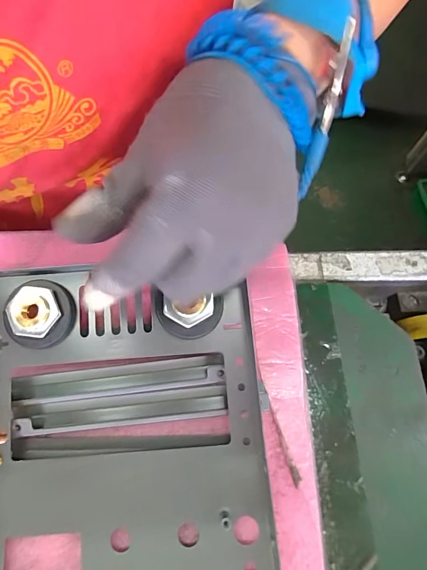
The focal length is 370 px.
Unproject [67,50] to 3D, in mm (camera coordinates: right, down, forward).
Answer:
(-65, -104, 155)

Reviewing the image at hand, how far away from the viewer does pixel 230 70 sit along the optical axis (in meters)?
0.156

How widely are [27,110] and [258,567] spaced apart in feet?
0.814

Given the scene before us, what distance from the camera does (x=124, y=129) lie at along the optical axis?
0.192 m

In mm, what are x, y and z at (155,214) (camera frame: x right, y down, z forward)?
(-22, -27, 135)

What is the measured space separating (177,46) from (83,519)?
0.245 m

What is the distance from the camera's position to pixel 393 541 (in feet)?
0.678

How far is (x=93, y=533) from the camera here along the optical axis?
0.186 metres

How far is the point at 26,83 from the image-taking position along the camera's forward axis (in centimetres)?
15.6

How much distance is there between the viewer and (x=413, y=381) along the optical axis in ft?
0.777

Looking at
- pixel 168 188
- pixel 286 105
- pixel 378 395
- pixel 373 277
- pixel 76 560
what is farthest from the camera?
pixel 373 277

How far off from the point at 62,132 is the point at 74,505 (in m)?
0.195

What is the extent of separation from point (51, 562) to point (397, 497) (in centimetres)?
18.9

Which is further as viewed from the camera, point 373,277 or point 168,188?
point 373,277

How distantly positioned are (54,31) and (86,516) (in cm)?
23.1

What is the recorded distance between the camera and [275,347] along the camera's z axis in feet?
0.764

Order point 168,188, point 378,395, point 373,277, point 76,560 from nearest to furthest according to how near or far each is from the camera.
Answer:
point 168,188 → point 76,560 → point 378,395 → point 373,277

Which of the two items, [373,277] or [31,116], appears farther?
[373,277]

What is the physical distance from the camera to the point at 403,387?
235 mm

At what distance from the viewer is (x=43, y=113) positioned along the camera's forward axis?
170 millimetres

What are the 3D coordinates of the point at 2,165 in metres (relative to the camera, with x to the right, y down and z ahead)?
(-0.112, -0.063, 0.183)

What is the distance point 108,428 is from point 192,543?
0.073 m

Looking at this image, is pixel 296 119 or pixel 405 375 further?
pixel 405 375
